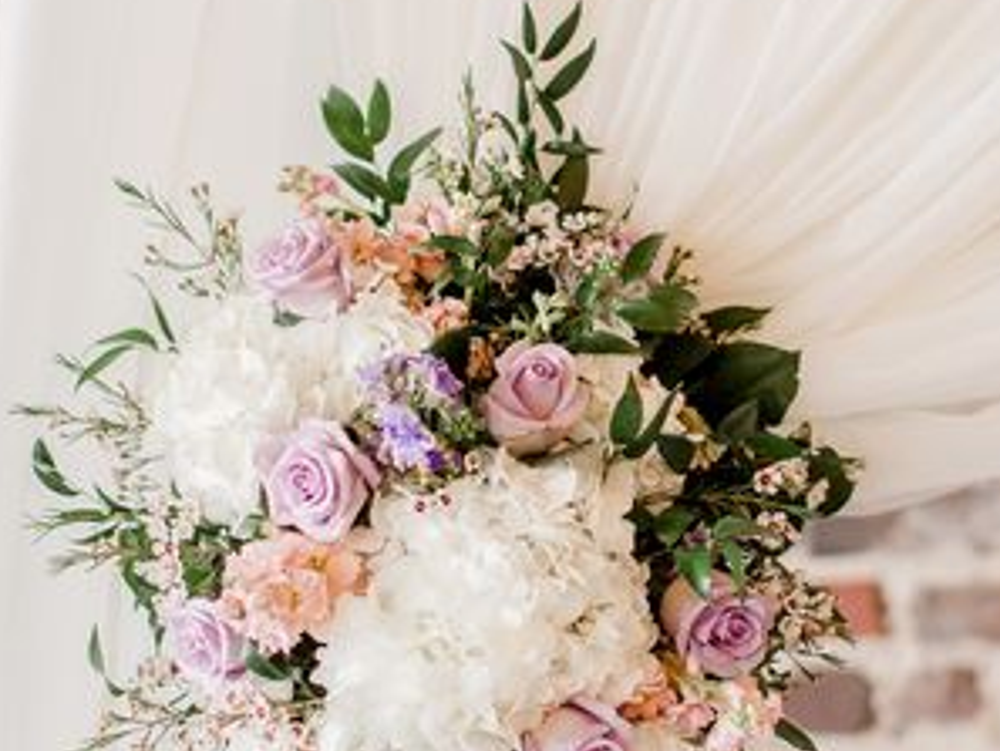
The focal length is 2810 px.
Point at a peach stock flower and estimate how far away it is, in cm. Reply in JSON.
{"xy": [291, 587], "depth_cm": 153.6}
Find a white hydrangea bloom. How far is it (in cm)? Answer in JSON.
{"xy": [489, 614], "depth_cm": 150.5}
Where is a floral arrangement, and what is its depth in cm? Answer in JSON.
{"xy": [442, 675], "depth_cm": 151.1}
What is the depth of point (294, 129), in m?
1.732
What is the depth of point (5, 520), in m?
1.700
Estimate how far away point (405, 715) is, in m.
1.522
